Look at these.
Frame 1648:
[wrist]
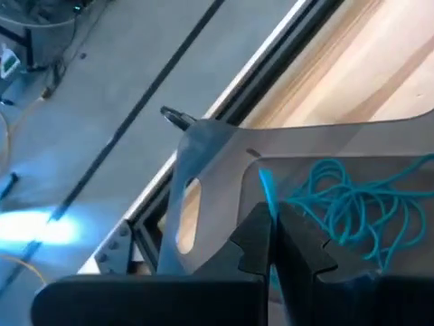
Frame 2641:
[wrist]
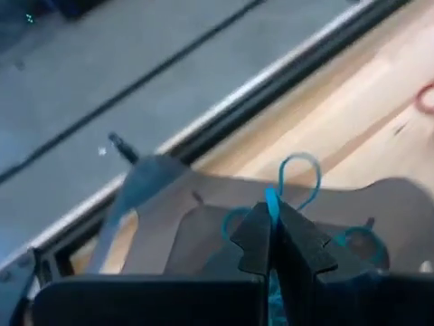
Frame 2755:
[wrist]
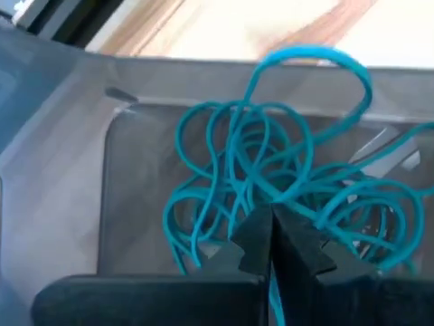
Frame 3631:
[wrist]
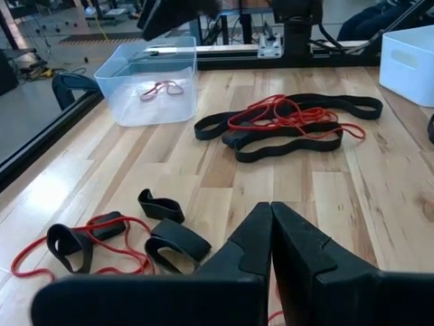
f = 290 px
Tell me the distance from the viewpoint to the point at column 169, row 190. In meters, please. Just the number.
0.33
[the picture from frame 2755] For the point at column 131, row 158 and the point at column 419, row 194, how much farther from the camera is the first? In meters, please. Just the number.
0.04
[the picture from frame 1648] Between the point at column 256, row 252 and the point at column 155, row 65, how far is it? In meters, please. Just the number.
1.95
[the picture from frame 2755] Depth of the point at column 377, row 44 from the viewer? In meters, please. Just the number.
0.12
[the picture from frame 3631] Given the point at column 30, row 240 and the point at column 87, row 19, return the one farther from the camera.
point at column 87, row 19
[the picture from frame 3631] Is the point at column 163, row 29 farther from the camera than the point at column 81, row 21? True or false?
False.
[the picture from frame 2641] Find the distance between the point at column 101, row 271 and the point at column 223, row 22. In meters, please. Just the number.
1.86
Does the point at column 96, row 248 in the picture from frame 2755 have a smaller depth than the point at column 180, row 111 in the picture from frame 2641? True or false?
True.
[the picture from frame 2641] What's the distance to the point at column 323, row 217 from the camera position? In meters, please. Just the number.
0.23
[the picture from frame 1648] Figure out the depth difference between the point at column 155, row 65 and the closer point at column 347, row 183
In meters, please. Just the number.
1.66
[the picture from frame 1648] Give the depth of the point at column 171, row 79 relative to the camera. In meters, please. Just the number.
1.76
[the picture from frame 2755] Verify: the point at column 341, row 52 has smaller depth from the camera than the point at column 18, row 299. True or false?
True.
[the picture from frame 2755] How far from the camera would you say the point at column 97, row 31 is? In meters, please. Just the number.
0.16
